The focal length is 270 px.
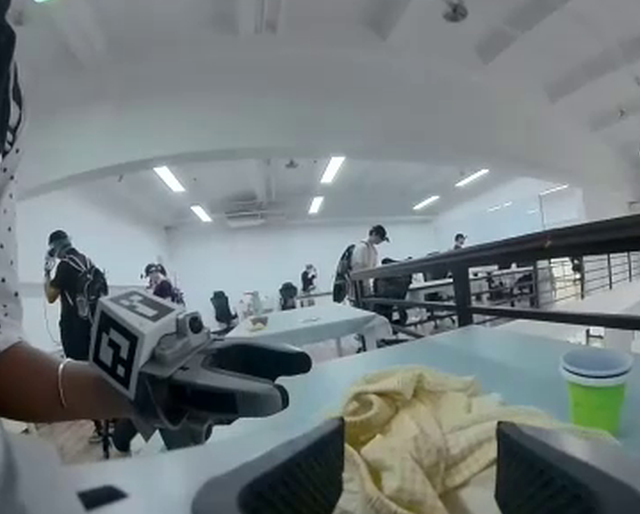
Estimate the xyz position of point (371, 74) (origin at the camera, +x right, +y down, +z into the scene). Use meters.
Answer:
(0.422, -1.979, 2.664)

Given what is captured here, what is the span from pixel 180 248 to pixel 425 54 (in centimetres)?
612.4

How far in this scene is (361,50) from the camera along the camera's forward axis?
8.714 feet

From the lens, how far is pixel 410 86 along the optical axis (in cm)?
273.4

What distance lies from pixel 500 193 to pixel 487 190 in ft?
1.011

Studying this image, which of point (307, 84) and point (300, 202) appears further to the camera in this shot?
point (300, 202)

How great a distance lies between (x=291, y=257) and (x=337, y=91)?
451.9cm

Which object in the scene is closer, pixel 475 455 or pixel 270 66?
pixel 475 455

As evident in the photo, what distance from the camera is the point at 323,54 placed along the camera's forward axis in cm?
259.1

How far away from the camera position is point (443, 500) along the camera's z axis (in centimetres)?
11.4

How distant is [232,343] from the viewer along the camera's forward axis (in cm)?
30.8

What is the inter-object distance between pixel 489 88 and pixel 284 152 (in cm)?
288.8

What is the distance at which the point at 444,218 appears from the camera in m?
5.520

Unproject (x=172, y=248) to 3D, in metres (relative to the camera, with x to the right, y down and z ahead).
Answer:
(-3.451, -0.232, 6.447)

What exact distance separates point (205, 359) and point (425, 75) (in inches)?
141.75

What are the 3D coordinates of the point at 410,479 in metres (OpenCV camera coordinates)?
(0.045, 0.135, 0.125)

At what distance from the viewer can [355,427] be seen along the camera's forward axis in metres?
0.178

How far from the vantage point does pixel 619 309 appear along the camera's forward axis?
3023mm

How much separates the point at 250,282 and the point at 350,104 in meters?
4.929

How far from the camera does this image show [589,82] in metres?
2.312

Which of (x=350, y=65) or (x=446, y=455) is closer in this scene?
(x=446, y=455)

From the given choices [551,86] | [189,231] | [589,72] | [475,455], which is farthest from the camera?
[189,231]

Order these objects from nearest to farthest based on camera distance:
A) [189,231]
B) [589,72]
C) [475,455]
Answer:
[475,455]
[589,72]
[189,231]
